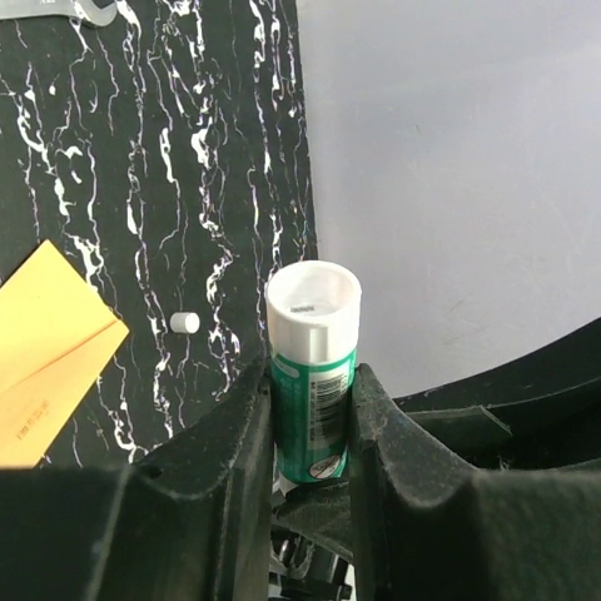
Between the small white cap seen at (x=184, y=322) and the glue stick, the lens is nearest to the glue stick.
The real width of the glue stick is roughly 18 mm.
